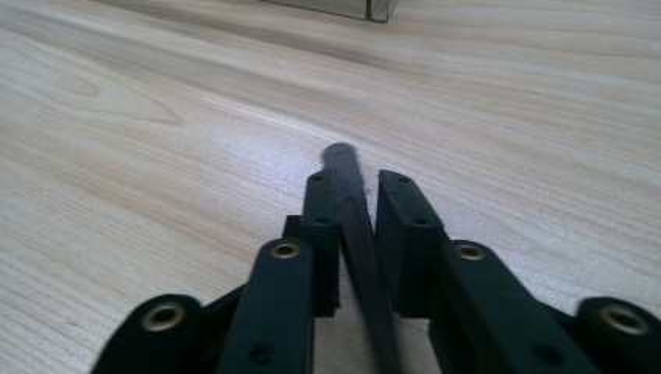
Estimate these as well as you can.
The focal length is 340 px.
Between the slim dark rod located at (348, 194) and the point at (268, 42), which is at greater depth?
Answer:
point at (268, 42)
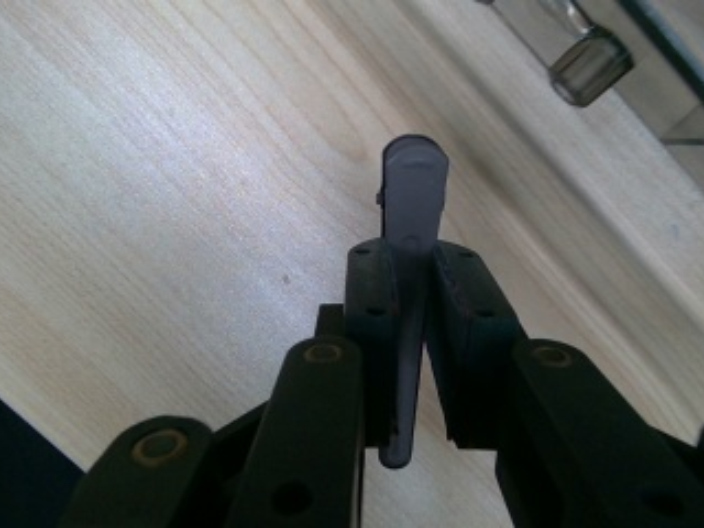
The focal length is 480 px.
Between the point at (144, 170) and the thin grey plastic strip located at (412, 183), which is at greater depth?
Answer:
point at (144, 170)
